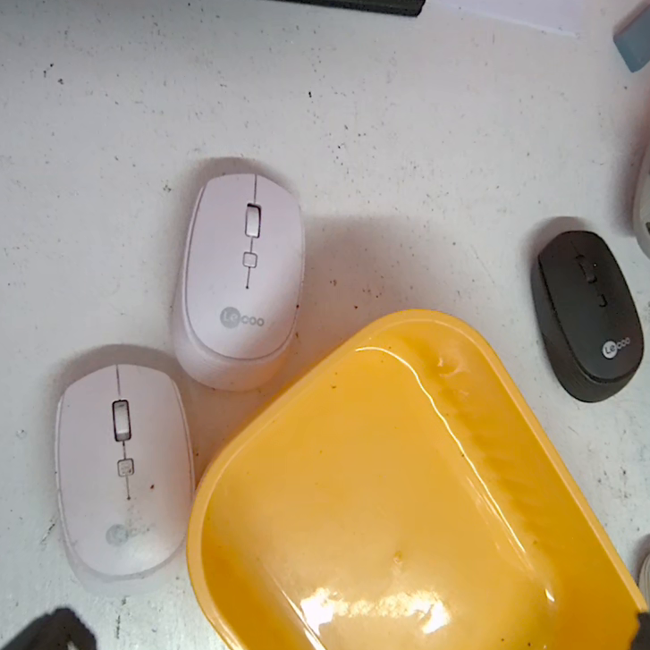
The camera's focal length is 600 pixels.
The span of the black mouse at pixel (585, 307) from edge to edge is 0.060m.
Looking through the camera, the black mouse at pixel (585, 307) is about 0.354m away.
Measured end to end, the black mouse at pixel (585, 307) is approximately 0.095m.
